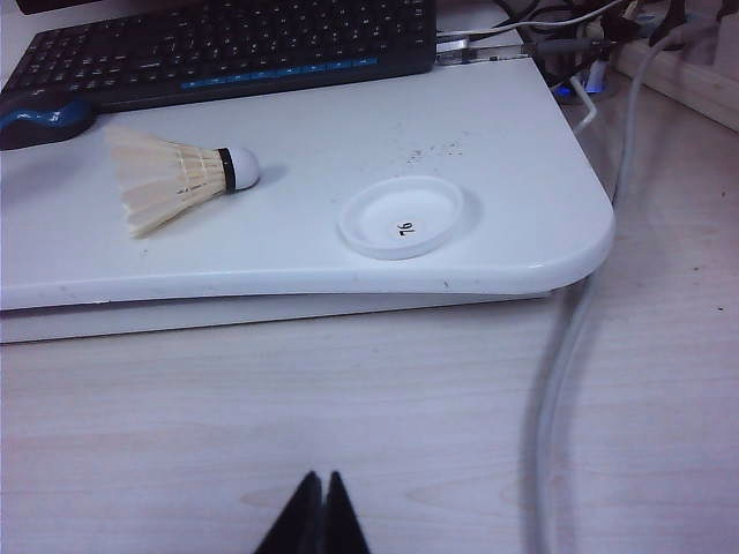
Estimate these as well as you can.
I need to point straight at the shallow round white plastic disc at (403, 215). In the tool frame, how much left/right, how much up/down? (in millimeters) right by 20, down by 43
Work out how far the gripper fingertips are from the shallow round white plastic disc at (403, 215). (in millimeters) 212
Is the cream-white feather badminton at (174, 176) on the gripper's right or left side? left
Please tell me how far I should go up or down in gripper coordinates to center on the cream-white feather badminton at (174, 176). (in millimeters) down by 34
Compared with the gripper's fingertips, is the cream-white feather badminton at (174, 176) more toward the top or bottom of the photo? top
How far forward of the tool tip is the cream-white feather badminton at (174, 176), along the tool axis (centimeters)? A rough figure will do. 24
